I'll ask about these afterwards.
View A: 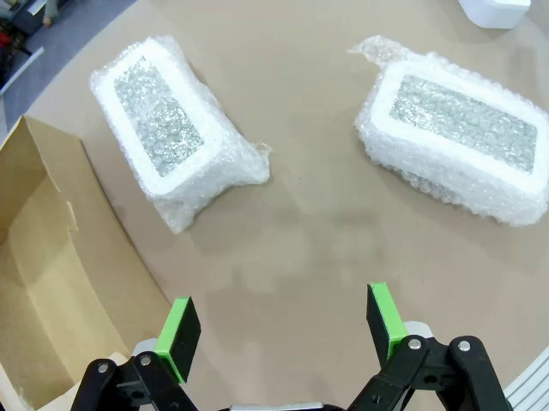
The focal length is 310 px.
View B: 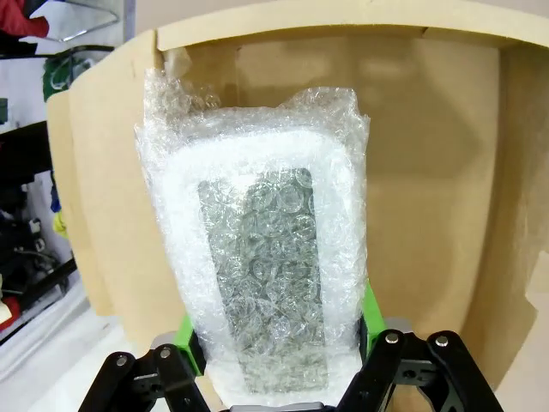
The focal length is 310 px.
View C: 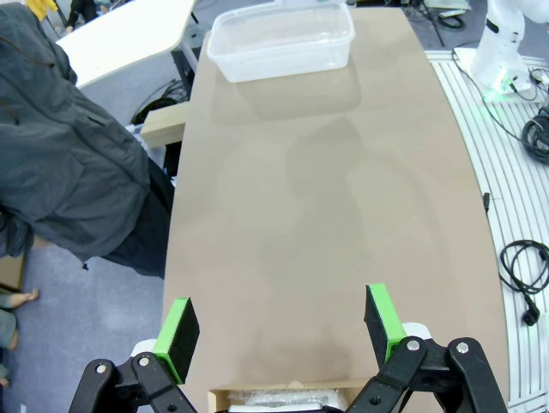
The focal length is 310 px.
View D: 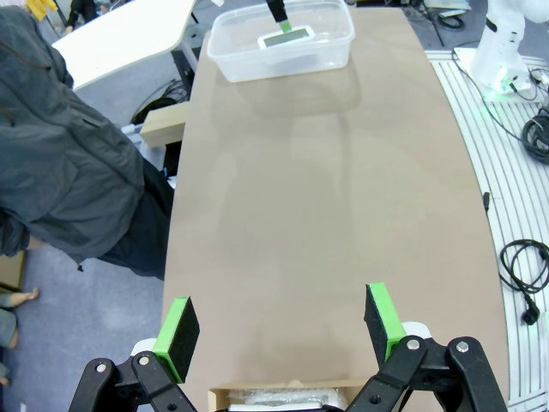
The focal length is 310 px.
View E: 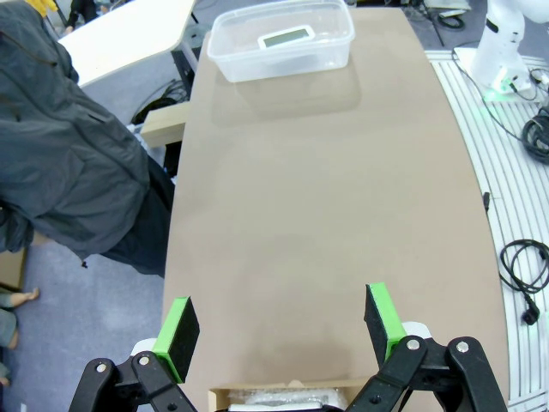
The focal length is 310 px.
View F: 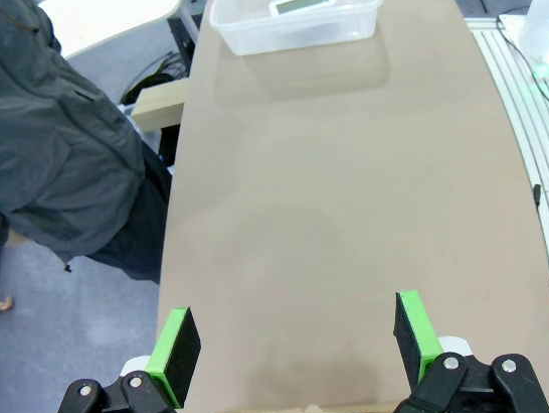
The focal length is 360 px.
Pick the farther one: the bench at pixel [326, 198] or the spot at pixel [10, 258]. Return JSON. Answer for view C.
{"value": "spot at pixel [10, 258]"}

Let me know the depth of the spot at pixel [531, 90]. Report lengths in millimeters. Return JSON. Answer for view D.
{"value_mm": 685}

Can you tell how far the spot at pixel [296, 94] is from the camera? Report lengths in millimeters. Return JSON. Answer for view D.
{"value_mm": 660}

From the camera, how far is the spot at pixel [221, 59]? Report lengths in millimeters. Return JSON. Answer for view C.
{"value_mm": 613}

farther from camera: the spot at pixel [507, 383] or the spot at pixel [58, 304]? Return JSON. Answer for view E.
{"value": "spot at pixel [58, 304]"}

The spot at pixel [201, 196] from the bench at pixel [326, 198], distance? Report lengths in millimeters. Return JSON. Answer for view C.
{"value_mm": 243}

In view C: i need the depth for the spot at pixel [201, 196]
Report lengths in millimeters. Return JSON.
{"value_mm": 602}

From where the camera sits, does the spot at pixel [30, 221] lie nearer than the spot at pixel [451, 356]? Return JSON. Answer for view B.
{"value": false}

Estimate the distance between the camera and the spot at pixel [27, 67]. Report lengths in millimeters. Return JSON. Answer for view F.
{"value_mm": 482}

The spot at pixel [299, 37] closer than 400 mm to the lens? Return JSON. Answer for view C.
{"value": false}

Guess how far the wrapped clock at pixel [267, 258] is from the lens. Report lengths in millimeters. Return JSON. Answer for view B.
{"value_mm": 105}

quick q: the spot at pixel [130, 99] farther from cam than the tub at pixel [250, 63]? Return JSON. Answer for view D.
{"value": true}

